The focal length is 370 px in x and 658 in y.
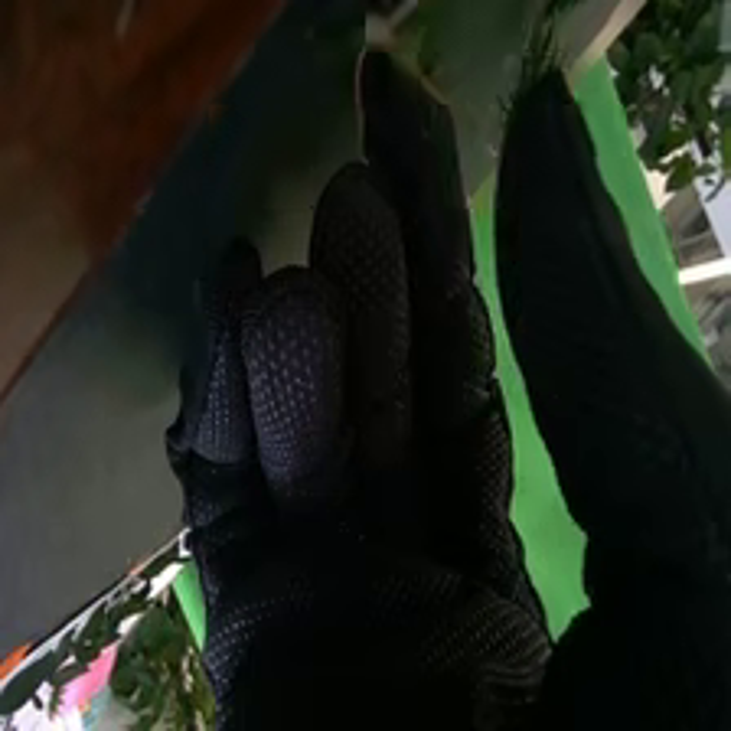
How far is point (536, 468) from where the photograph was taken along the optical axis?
4.440 ft

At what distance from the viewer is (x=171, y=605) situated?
2.865 meters

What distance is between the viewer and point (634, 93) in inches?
66.12

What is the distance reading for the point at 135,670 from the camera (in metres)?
2.751

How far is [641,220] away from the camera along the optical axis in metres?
1.005

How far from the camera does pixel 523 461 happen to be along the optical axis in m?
1.356

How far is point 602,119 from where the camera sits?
1026 millimetres
